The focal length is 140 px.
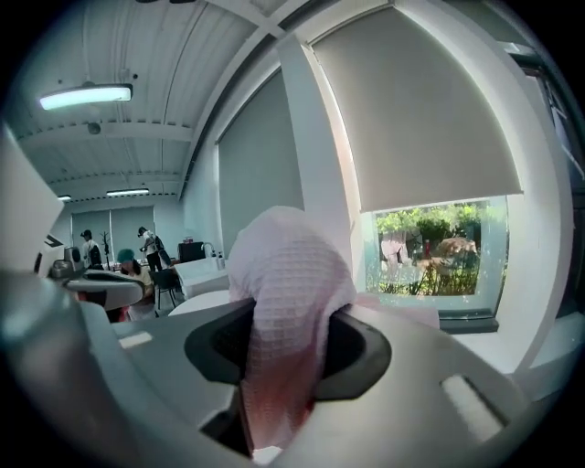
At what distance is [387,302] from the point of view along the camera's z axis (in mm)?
714

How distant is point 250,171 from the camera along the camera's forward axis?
119.6 cm

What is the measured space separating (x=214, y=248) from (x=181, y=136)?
5.992 feet

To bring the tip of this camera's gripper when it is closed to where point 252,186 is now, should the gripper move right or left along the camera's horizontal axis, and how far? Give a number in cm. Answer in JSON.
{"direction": "left", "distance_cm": 34.1}

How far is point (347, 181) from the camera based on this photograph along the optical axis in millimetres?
534

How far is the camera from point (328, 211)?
1.828ft

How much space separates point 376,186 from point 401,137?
255 mm

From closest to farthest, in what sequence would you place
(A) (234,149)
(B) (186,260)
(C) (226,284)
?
(C) (226,284), (A) (234,149), (B) (186,260)

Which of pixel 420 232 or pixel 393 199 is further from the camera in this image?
pixel 420 232

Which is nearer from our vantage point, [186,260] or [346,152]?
[346,152]

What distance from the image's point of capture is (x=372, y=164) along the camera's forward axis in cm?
54.5

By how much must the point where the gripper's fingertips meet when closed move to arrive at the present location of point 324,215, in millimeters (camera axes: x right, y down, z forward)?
(146, -119, 468)

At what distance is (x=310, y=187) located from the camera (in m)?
0.604

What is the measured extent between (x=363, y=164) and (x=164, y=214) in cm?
547.9

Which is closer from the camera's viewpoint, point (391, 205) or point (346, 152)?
point (391, 205)

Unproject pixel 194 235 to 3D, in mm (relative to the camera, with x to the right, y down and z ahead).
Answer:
(-1873, 90, 2350)

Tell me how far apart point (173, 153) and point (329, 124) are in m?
3.186

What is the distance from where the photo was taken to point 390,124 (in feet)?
1.475

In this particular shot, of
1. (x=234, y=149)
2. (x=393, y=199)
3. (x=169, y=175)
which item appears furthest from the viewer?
(x=169, y=175)

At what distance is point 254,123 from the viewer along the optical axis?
3.646 feet

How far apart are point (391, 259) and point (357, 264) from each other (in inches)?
13.17

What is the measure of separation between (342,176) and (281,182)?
21.23 inches

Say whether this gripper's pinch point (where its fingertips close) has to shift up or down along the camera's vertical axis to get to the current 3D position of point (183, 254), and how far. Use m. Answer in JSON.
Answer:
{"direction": "down", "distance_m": 0.319}

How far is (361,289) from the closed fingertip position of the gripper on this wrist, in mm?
631

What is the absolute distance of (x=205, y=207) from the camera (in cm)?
181.1

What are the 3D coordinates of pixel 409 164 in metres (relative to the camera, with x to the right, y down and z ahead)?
(0.494, -0.274, 0.437)

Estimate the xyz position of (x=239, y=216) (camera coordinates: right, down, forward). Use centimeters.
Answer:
(-55.5, -15.5, 141.2)
